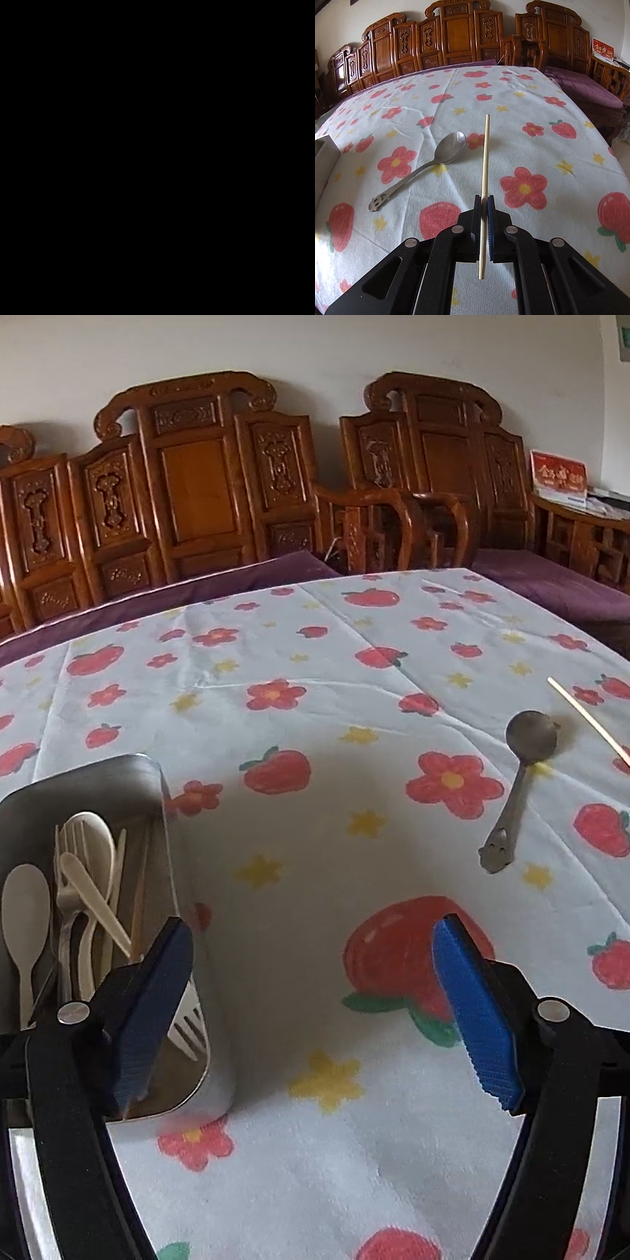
What's the camera depth reading for the spot at (x=421, y=45)?
[A] 924 millimetres
[B] 131 millimetres
[C] 482 millimetres
[D] 252 millimetres
A
So how far away from us is the spot at (x=482, y=123) in this picture?
[A] 244 millimetres
[B] 511 millimetres
A
Depth of the spot at (x=434, y=210) from the viewer?
[A] 74 millimetres
[B] 150 millimetres
B
Next, the distance between the spot at (x=482, y=123) and the spot at (x=502, y=42).
[A] 493 millimetres
[B] 2148 millimetres
[C] 1029 millimetres
[D] 4483 millimetres
C
What's the camera depth reading for the spot at (x=423, y=69)?
[A] 1721 millimetres
[B] 4508 millimetres
[C] 1064 millimetres
[D] 2786 millimetres
C
Is the spot at (x=360, y=187) nearer than 100 millimetres to the camera or not?
[A] No
[B] Yes
A
